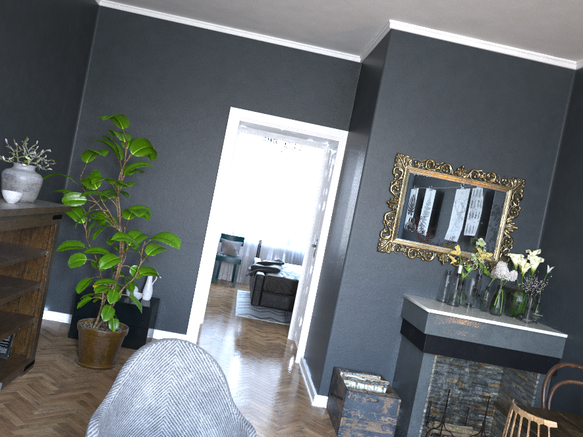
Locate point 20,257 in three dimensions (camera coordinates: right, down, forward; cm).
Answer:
(-165, 24, 356)

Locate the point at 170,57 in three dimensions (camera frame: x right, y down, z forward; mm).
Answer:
(-1125, -1503, 5448)

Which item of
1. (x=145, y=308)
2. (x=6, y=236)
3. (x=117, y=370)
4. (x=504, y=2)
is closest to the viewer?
(x=504, y=2)

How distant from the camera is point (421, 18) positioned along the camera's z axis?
14.0 feet

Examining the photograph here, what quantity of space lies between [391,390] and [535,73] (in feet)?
8.75

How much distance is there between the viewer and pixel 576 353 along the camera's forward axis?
3.87 meters

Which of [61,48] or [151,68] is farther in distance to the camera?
[151,68]

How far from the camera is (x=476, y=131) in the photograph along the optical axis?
14.9 feet

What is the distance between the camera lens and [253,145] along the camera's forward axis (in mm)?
10063

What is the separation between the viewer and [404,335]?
4.43m

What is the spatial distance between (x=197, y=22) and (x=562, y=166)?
11.2ft

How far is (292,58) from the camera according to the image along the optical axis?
218 inches

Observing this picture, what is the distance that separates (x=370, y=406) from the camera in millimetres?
3942

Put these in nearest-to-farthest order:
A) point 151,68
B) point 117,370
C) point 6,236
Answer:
point 6,236
point 117,370
point 151,68

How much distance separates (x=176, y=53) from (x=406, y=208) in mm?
2619

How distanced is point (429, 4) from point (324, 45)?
1.60m

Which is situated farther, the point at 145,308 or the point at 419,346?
the point at 145,308

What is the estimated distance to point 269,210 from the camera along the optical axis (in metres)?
10.1

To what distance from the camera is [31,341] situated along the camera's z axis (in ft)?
13.2

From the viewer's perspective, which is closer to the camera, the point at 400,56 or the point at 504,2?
the point at 504,2

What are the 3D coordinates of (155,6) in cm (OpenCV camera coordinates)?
(-122, -191, 525)

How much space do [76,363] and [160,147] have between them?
2106 millimetres

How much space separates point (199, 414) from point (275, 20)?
357 cm
